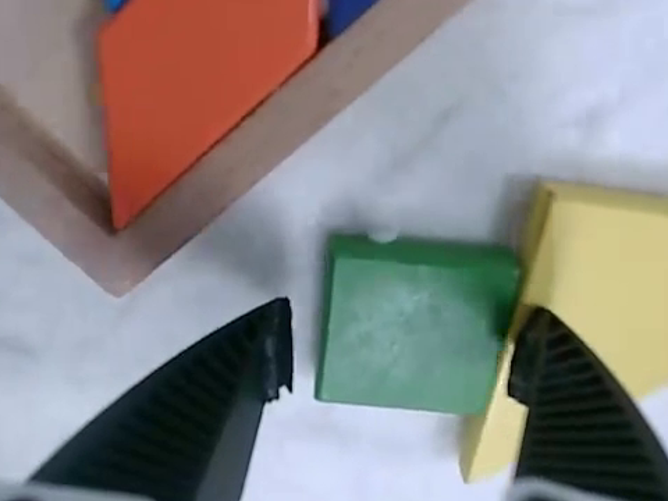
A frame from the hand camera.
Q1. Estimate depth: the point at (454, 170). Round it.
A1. 4 inches

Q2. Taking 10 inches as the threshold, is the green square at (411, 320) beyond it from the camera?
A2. no

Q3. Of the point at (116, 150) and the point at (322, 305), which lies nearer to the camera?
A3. the point at (116, 150)

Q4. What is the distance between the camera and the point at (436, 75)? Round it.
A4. 4 inches

